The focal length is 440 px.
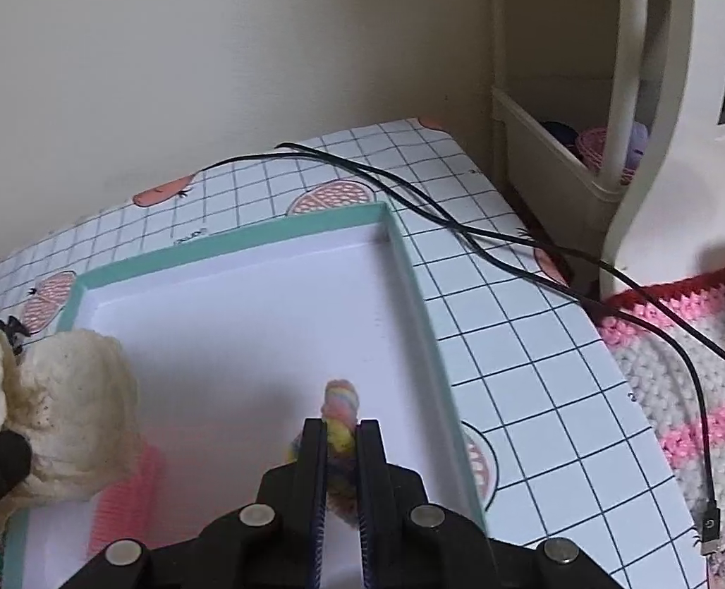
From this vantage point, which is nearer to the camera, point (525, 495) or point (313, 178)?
point (525, 495)

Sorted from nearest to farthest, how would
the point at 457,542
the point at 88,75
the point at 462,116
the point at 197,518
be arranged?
the point at 457,542
the point at 197,518
the point at 88,75
the point at 462,116

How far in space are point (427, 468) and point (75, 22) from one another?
0.460 meters

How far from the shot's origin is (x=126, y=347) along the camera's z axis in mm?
252

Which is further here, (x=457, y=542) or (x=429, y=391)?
(x=429, y=391)

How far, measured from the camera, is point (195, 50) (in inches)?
13.55

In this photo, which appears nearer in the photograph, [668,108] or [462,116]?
[668,108]

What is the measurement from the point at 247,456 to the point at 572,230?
31.9 cm

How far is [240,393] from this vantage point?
22.1 centimetres

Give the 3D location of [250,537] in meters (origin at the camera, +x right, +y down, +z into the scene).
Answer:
(-0.019, 0.043, 0.067)

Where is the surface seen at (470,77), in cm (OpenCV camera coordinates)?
(12.0, -23.7, 42.3)

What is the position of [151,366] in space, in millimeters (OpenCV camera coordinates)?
(-128, 43, 239)

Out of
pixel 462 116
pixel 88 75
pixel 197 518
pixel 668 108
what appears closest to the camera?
pixel 668 108

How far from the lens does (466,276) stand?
26.0cm

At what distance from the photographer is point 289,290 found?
266 millimetres

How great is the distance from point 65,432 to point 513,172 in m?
0.477

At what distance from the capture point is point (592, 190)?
291mm

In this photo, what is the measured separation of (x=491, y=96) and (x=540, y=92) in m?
0.058

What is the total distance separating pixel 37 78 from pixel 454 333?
17.70 inches

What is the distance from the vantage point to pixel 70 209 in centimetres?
41.5

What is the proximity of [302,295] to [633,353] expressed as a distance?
0.201 m

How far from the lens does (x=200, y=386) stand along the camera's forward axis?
0.744 feet

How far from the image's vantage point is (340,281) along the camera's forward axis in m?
0.267
